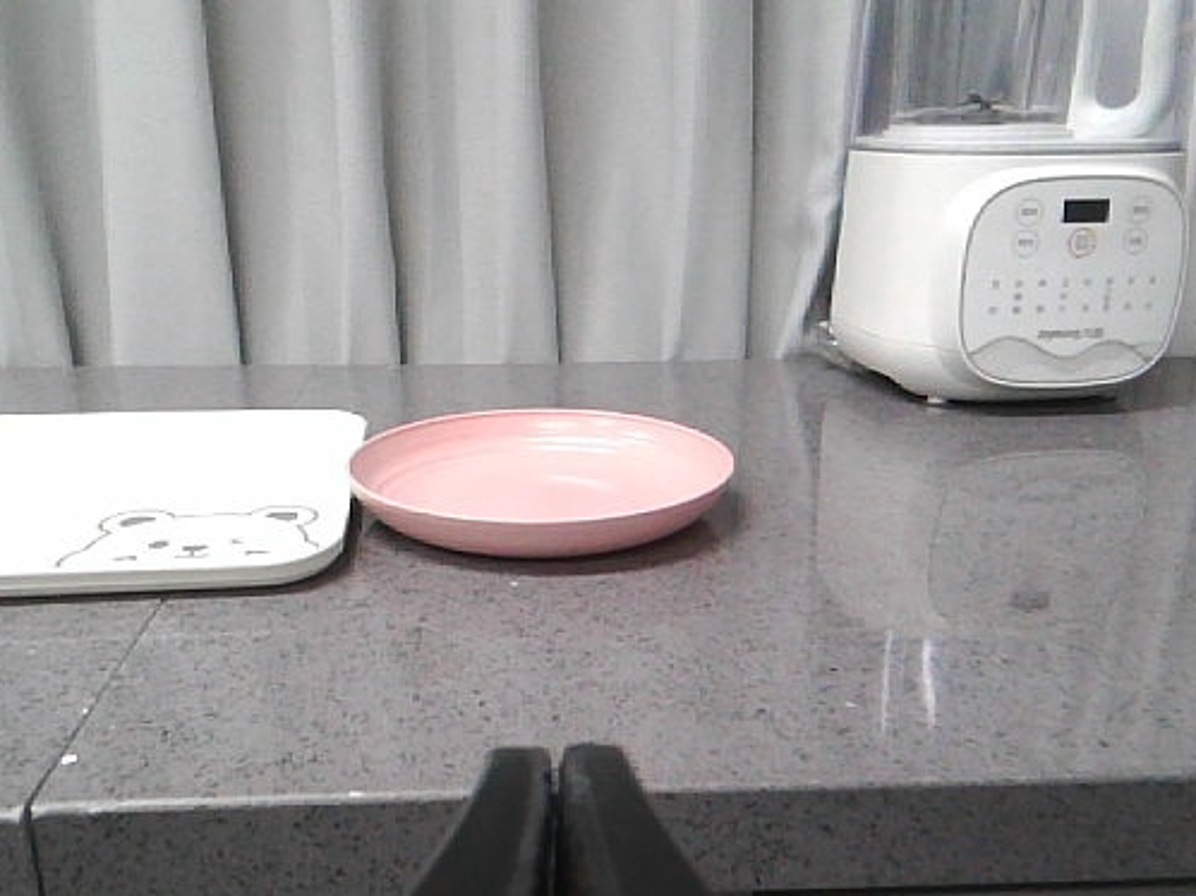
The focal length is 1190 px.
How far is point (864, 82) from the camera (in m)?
0.91
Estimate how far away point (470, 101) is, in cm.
91.5
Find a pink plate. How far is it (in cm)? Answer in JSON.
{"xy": [550, 480], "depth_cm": 64.8}
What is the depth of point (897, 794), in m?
0.38
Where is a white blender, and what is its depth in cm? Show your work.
Location: (1015, 216)
Edges: (843, 193), (1181, 203)
Size in pixels = sqrt((1181 - 843)^2 + (203 - 193)^2) = 338 px
True size ≈ 22.0 cm
Distance = focal length * true size / size in pixels = 1190 * 22.0 / 338 = 77.5 cm
